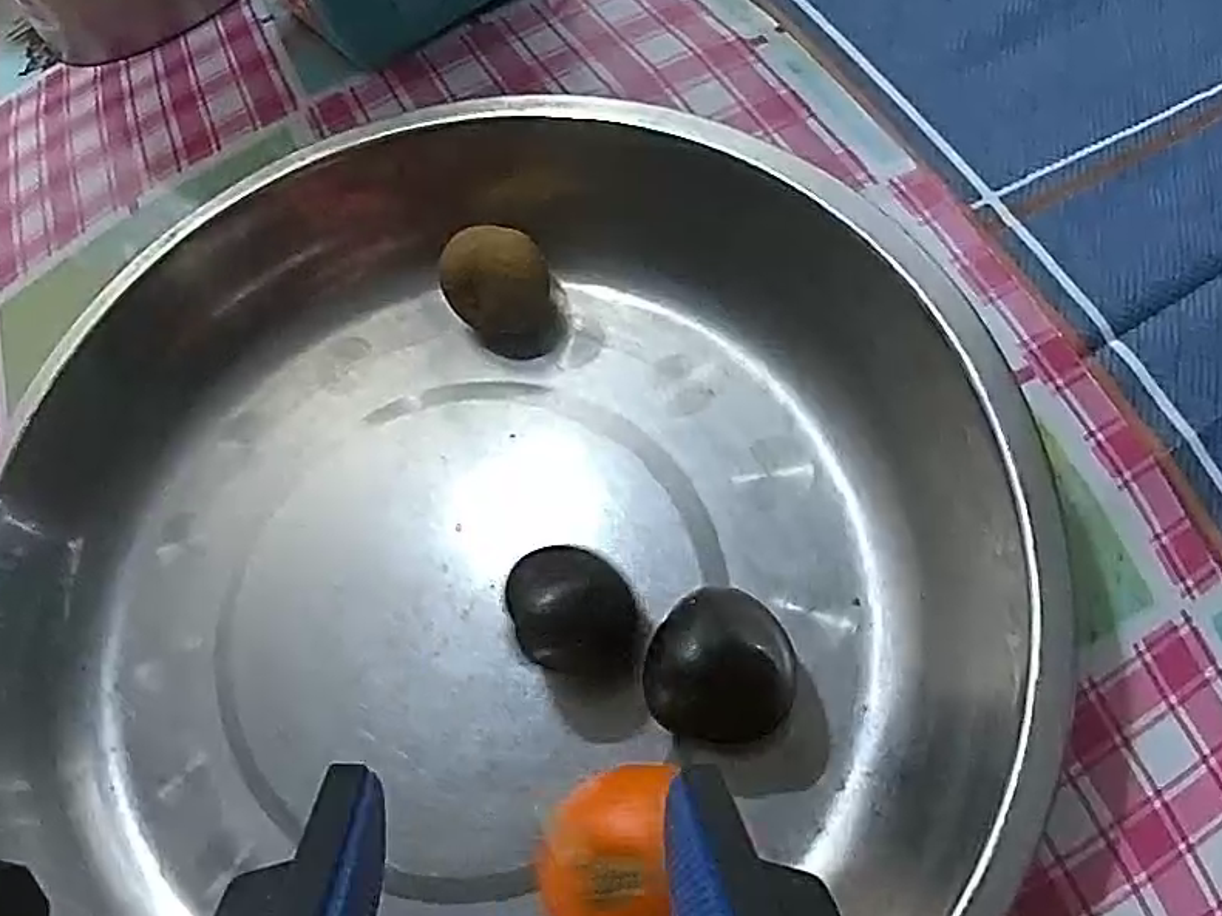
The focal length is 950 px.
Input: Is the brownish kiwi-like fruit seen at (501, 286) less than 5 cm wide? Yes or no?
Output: Yes.
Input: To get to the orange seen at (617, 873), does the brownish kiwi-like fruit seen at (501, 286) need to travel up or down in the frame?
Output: Down.
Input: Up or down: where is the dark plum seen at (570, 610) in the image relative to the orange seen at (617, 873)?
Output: Up.
